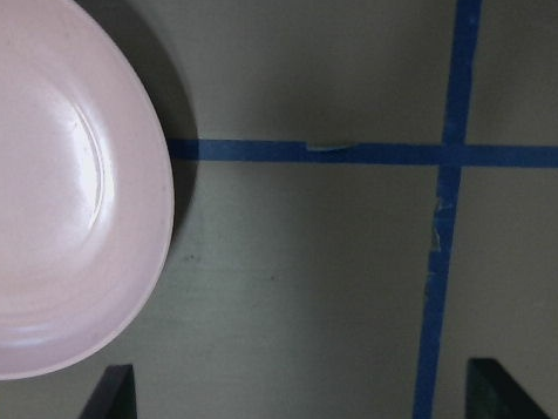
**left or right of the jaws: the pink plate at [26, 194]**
left

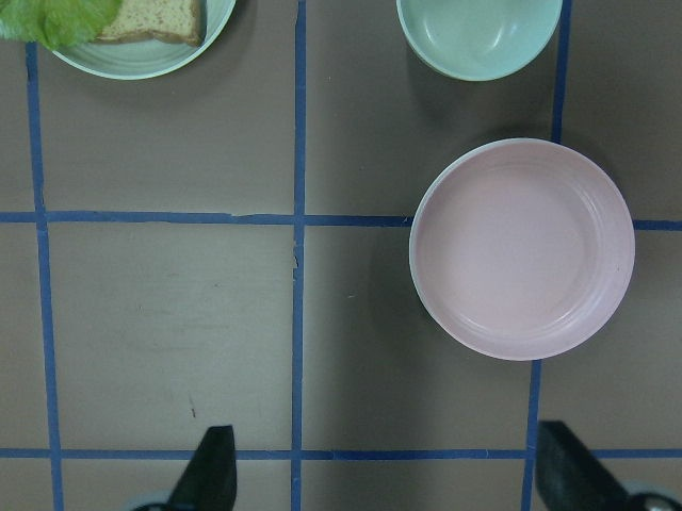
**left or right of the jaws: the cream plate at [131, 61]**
left

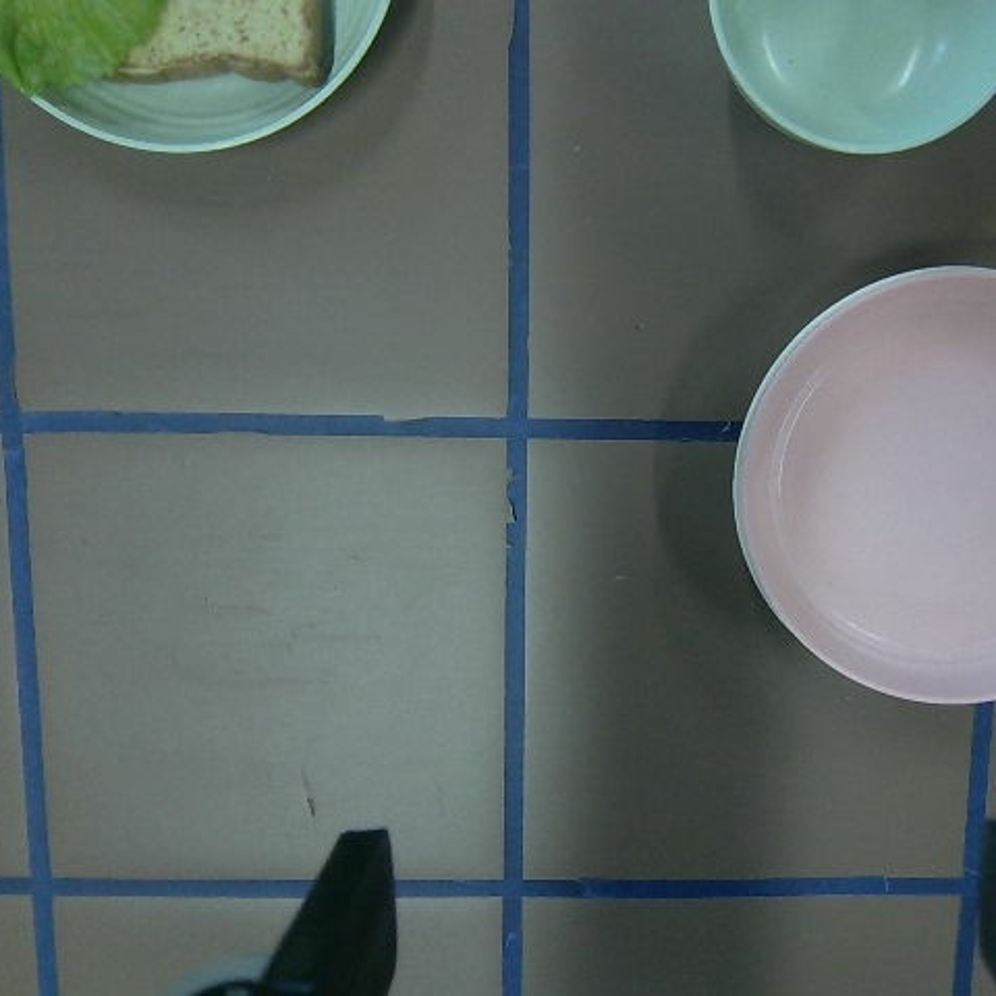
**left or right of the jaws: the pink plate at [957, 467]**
right

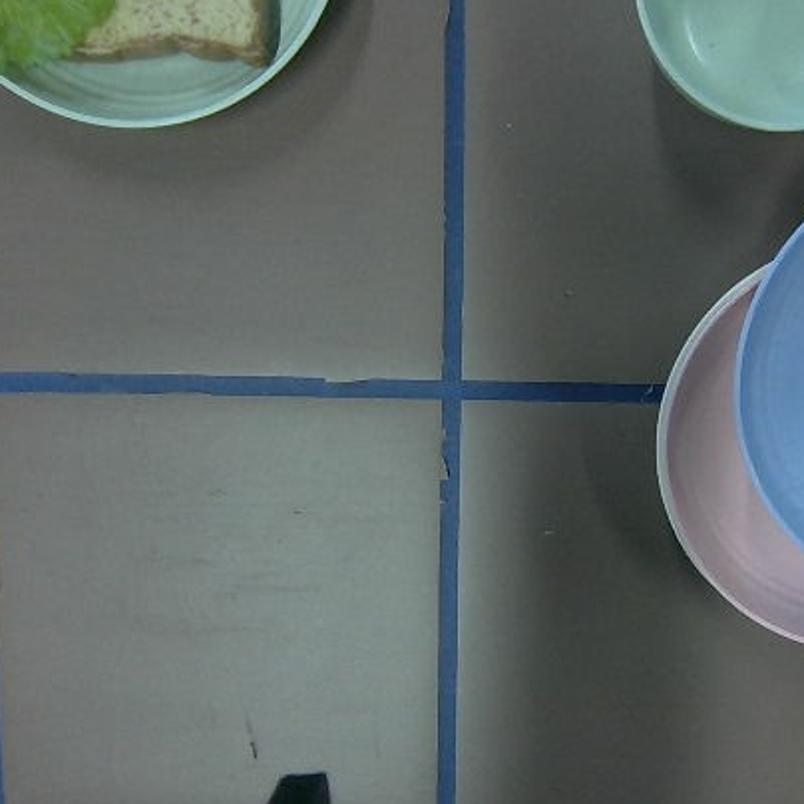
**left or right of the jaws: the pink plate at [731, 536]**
right

